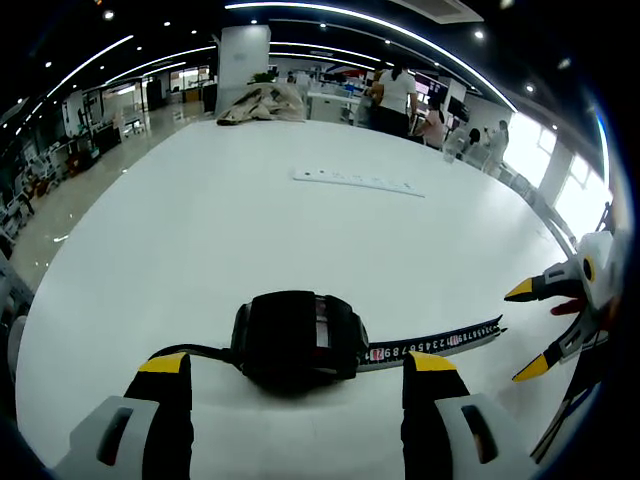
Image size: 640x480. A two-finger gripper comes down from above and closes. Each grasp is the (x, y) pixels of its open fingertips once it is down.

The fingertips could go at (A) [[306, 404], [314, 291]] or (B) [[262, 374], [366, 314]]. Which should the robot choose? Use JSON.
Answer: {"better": "A", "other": "slips"}

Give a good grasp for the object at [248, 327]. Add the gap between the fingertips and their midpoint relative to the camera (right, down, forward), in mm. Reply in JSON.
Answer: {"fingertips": [[307, 410], [313, 286]], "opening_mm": 88, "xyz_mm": [3, 56, 127]}

